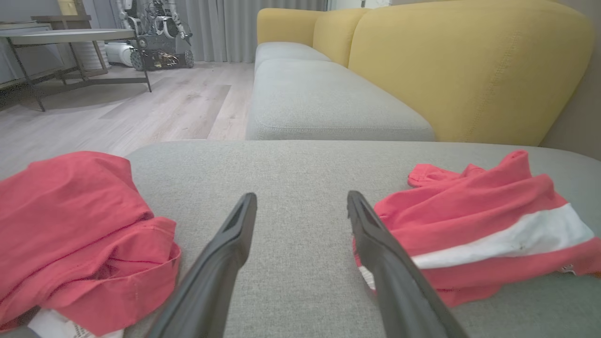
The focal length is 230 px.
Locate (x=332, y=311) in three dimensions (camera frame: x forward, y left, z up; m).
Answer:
(0.187, -0.026, -0.109)

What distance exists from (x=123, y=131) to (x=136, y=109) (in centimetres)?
40.4

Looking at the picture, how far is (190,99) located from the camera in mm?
1811

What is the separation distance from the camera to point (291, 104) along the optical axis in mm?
680

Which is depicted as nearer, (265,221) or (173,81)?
(265,221)

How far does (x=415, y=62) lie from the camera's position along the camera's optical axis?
837mm

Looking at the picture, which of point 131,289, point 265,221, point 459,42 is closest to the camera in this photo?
point 131,289

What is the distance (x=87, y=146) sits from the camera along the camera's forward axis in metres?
1.11

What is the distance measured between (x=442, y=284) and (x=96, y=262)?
26.5cm

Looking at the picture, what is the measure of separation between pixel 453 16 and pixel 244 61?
3.27 metres

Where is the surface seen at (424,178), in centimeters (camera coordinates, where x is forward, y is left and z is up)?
(29.5, -16.0, 0.1)

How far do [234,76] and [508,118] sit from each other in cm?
256.3

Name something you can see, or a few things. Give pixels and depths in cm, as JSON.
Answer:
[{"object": "table", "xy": [70, 37], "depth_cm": 133.9}]

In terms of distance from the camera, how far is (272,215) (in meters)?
0.27

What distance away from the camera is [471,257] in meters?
0.17

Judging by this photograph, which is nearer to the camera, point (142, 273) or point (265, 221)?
point (142, 273)

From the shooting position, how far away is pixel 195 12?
298.2 centimetres

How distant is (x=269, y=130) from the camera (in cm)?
61.0
